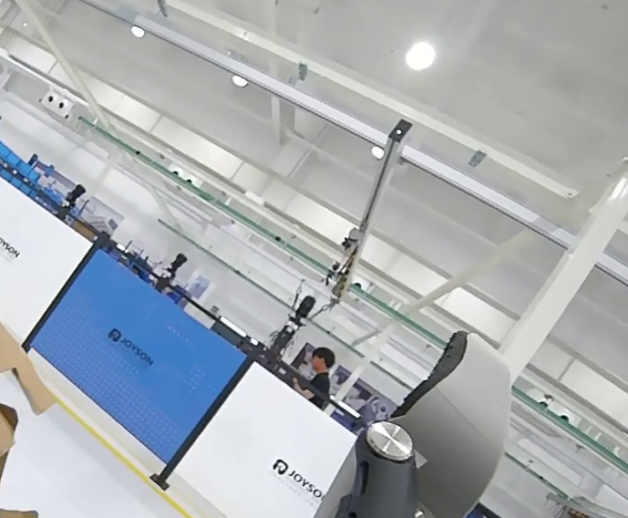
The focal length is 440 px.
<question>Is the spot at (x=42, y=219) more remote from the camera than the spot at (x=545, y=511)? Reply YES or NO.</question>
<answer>NO</answer>
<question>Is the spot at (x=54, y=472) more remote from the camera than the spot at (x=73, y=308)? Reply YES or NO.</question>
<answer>NO</answer>
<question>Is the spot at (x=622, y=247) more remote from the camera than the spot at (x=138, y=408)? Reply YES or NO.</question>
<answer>YES</answer>
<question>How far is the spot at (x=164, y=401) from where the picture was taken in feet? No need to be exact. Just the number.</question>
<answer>8</answer>
